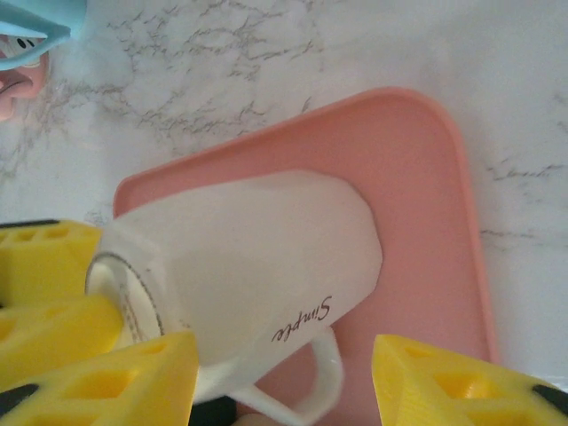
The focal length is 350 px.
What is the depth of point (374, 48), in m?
0.163
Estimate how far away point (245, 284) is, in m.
0.105
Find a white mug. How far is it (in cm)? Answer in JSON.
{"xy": [253, 264], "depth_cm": 10.9}
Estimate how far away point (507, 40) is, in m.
0.134
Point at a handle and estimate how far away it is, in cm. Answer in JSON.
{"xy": [320, 401], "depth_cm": 19.8}
